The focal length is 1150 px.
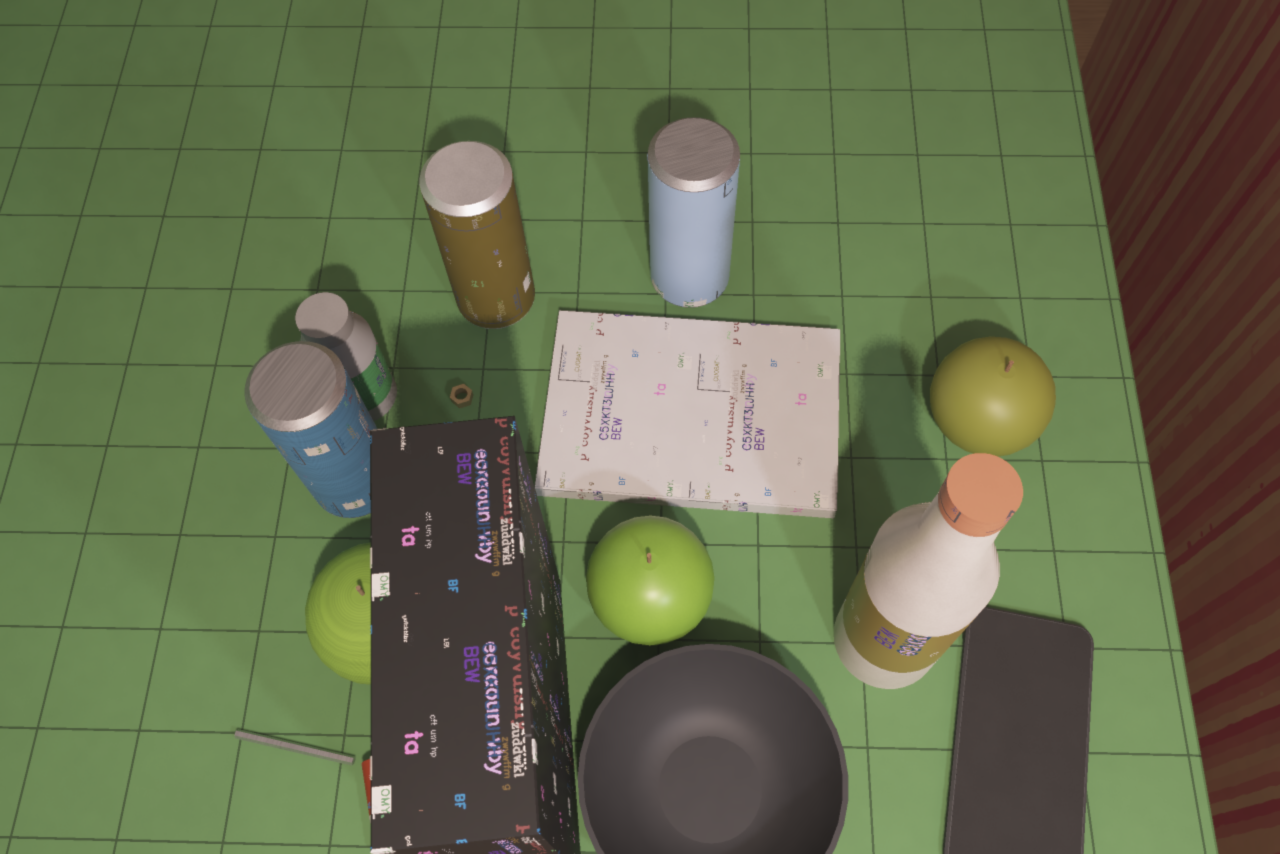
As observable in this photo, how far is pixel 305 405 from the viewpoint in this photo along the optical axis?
1.935 feet

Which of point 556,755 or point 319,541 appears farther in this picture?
point 319,541

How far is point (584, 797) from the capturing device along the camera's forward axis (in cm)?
58.9

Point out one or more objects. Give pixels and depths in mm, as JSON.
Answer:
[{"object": "bowl", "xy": [712, 760], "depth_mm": 636}]

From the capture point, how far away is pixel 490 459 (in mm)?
469

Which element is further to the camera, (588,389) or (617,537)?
(588,389)

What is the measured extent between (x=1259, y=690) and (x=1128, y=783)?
41.9cm

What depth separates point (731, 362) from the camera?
2.400 ft

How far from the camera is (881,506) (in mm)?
702

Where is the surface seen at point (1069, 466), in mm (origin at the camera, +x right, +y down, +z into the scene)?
(266, 24, 711)

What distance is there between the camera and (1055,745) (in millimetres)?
632

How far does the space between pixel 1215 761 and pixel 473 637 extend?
86.9 centimetres

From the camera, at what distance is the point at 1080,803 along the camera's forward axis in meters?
0.618

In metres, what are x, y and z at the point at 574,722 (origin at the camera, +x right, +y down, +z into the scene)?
(-0.037, 0.168, 0.651)

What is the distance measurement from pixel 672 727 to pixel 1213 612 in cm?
64.9

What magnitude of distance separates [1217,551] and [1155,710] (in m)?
0.462

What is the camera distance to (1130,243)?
1.253 m

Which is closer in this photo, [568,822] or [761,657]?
[568,822]
